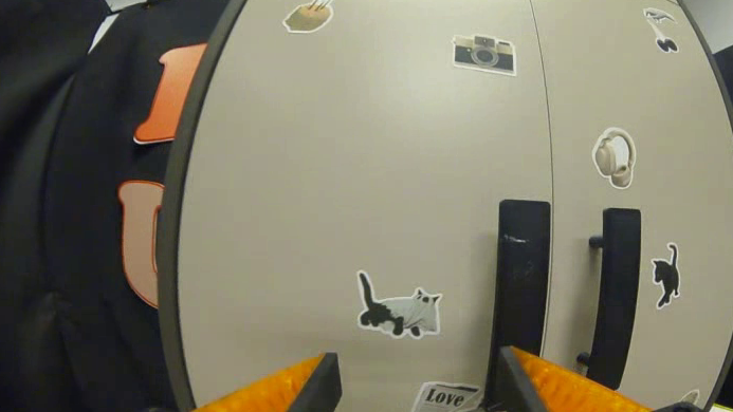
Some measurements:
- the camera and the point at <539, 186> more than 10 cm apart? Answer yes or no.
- Yes
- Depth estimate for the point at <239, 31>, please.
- Close to 23.5 cm.
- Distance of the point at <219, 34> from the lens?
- Somewhere near 23.7 cm.
